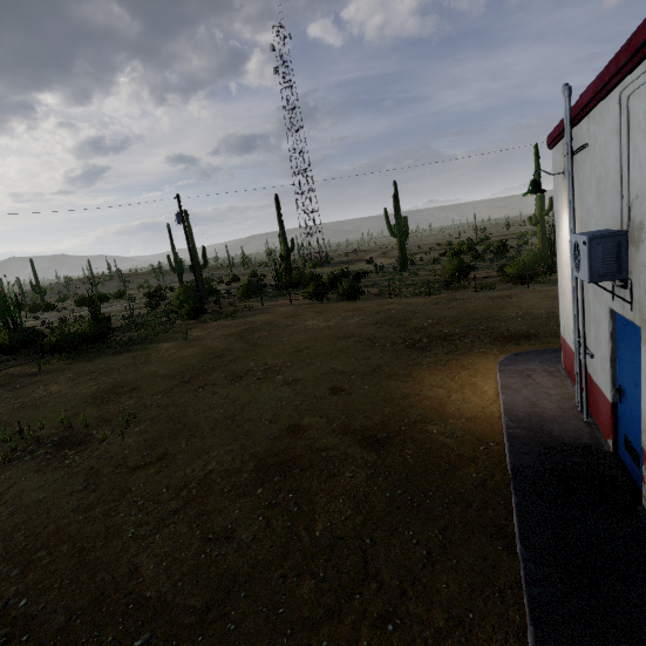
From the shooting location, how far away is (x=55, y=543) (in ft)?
18.0

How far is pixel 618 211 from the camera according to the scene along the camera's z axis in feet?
14.6

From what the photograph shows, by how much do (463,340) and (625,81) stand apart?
8656mm

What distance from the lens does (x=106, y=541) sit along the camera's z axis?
538cm

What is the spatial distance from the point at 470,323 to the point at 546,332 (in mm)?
2710

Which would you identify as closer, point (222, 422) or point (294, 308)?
point (222, 422)

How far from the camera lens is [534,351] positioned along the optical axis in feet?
32.8

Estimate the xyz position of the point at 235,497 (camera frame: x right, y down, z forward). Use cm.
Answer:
(-139, 274, 595)

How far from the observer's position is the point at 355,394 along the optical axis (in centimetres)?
908

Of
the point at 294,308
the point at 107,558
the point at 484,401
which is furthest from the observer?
the point at 294,308

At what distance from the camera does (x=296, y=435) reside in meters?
7.62

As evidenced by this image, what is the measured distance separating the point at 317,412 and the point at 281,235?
3099 cm

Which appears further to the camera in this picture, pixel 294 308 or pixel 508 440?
pixel 294 308

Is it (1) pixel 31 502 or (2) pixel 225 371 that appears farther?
(2) pixel 225 371

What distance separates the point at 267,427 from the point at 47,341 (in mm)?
17014

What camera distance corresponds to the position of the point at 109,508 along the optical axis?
20.2ft

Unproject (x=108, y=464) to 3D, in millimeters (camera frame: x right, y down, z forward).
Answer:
(-4321, 2850, 7567)

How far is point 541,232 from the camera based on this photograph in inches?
1406

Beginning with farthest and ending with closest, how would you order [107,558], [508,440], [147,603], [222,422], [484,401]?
[222,422] > [484,401] > [508,440] > [107,558] > [147,603]

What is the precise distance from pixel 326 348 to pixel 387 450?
698cm

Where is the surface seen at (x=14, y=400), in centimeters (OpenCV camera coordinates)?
(-1072, 268, 1298)

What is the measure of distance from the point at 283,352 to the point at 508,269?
15016 millimetres

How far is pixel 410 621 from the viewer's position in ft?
12.0
